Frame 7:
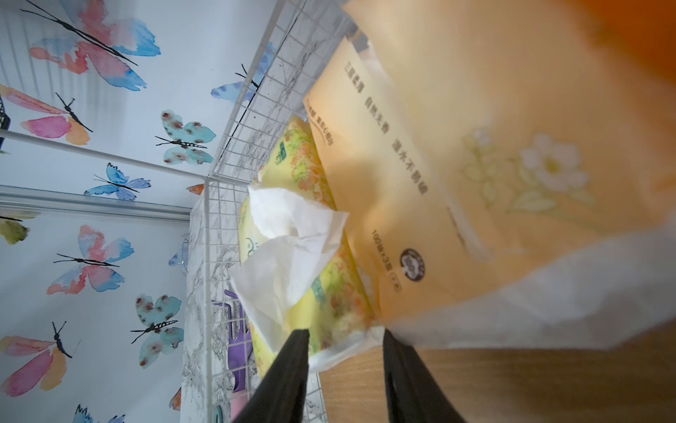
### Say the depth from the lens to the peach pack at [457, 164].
70 mm.

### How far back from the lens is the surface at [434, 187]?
76 mm.

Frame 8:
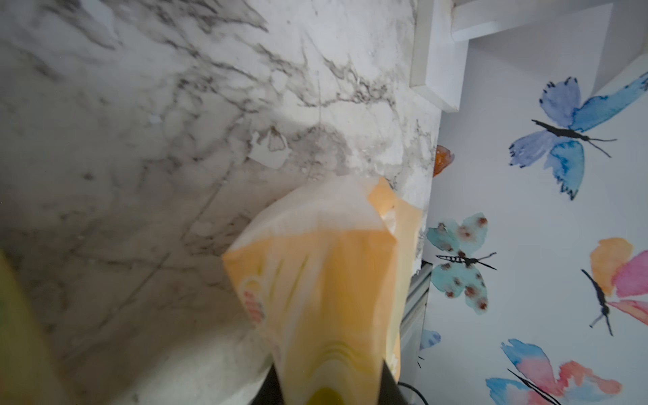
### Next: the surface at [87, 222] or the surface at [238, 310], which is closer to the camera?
The surface at [87, 222].

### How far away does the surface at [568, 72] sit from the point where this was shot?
292 mm.

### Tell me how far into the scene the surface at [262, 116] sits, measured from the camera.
112 mm.

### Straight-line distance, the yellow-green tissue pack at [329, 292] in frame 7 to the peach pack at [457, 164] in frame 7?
67 mm.

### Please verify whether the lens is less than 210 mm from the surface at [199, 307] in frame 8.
Yes.

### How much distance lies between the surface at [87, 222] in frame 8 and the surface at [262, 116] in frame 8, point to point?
76 mm.

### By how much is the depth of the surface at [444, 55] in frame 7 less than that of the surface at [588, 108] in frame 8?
216 mm.

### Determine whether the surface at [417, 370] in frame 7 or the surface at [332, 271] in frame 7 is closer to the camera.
The surface at [417, 370] in frame 7.

